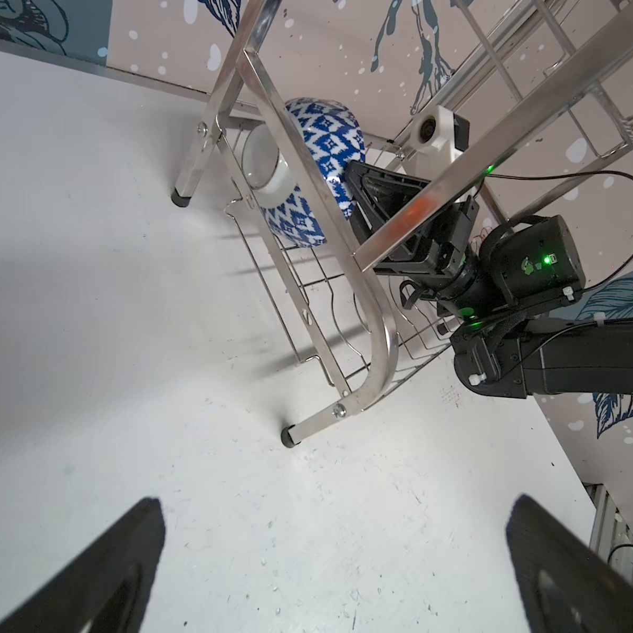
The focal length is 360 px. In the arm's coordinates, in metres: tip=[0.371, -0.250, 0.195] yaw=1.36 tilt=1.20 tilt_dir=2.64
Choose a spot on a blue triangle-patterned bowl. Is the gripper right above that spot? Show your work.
Blue triangle-patterned bowl: pixel (333, 143)
Spot straight below the gripper: (147, 558)
Gap right in the picture ≈ 0.023 m
Gap up in the picture ≈ 0.232 m
Picture right, in the arm's axes = (cos(yaw), sin(yaw)) = (cos(1.36), sin(1.36)) = (0.209, 0.978)
Picture up, in the arm's axes = (-sin(yaw), cos(yaw)) = (-0.978, 0.209)
Move = gap right × picture right + gap up × picture up = 0.023 × (0.209, 0.978) + 0.232 × (-0.978, 0.209) = (-0.222, 0.071) m
Target = tip + move = (0.371, -0.250) + (-0.222, 0.071) = (0.149, -0.179) m
Length of the move = √((-0.222)² + 0.071²) = 0.233 m
Lined up (within 0.02 m)? 0.233 ≥ 0.02, so no
